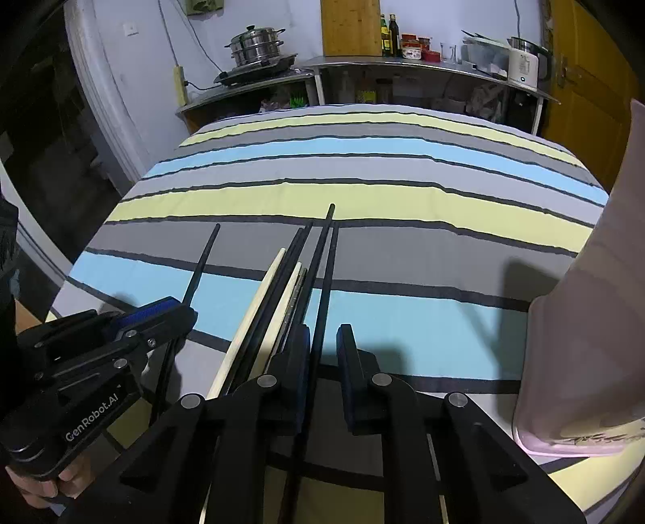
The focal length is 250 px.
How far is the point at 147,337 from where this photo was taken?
0.109 meters

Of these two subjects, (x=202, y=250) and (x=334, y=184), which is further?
(x=334, y=184)

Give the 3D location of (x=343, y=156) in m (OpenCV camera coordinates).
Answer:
(0.024, -0.116, 0.235)

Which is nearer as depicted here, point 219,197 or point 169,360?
point 169,360

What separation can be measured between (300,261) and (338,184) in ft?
0.281

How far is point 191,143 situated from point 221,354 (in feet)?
1.356

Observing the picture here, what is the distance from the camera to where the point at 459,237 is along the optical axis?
0.496 feet

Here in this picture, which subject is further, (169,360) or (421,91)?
(421,91)

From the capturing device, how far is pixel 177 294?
16.2 cm

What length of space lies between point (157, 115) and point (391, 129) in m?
1.189

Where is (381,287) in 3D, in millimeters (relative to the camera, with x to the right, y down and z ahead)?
(35, 10, 139)

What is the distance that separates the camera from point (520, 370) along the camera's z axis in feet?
0.308

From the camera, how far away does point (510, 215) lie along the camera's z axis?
0.158 meters

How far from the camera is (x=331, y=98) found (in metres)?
1.009

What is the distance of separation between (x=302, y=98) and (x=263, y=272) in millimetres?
1066

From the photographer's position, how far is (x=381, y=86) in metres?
1.003

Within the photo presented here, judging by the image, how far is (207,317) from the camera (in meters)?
0.147
